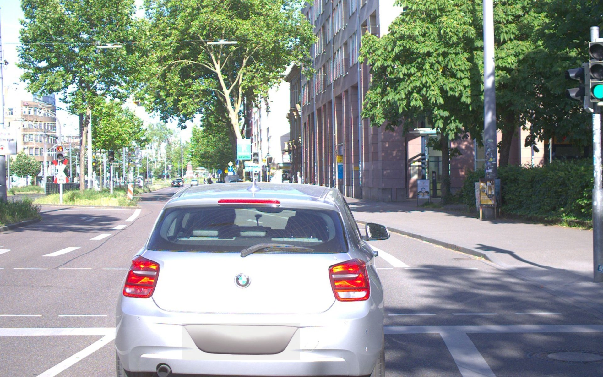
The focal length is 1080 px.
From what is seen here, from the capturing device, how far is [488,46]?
127 feet

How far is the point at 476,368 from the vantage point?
27.7ft

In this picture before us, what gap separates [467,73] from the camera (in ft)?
116

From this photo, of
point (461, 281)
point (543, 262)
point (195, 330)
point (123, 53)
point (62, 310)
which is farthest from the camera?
point (123, 53)

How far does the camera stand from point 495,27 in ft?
110

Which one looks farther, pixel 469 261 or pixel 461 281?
pixel 469 261

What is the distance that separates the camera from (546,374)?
8.18 meters

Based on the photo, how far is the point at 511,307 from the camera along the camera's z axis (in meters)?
12.6

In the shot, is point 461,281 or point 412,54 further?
point 412,54

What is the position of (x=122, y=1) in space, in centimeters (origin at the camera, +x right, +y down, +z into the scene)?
(-961, -990, 5860)

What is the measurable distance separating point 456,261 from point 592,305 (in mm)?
6440

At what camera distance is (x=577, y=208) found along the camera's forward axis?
92.3 feet

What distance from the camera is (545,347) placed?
947 cm

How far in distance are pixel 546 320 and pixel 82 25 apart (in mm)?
49641

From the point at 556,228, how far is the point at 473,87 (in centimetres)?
950

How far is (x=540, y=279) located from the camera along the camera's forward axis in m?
15.9

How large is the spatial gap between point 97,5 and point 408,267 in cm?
4374

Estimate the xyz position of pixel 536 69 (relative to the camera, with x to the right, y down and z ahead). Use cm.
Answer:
(776, -375, 3527)

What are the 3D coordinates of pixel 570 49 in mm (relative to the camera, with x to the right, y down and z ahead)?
(7435, -3676, 29543)

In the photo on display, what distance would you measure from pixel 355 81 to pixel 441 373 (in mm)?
66572

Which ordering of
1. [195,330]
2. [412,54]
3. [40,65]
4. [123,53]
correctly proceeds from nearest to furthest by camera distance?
[195,330] → [412,54] → [123,53] → [40,65]

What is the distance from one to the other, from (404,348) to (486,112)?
105ft

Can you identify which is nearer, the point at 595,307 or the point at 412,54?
the point at 595,307
